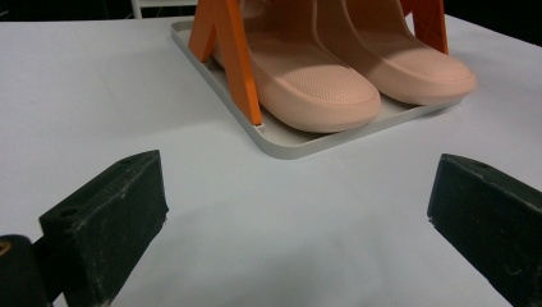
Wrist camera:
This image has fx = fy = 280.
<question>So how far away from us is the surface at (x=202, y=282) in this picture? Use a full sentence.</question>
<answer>The surface at (x=202, y=282) is at a depth of 126 mm.</answer>
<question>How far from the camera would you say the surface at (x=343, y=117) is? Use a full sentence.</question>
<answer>The depth of the surface at (x=343, y=117) is 187 mm.</answer>
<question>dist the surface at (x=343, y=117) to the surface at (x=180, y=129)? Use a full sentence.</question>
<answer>The distance separating the surface at (x=343, y=117) and the surface at (x=180, y=129) is roughly 117 mm.</answer>
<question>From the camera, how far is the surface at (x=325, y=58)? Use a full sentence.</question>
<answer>The distance from the camera to the surface at (x=325, y=58) comes out to 234 mm.</answer>
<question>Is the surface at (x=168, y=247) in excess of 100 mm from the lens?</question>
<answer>Yes.</answer>
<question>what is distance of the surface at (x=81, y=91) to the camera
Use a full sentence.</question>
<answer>The surface at (x=81, y=91) lies at roughly 228 mm from the camera.</answer>
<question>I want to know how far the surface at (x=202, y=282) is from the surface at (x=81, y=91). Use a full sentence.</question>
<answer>The surface at (x=202, y=282) and the surface at (x=81, y=91) sit about 196 mm from each other.</answer>
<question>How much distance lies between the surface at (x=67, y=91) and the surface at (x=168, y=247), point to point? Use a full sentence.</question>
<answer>In the real scene, the surface at (x=67, y=91) and the surface at (x=168, y=247) are separated by 176 mm, point to point.</answer>
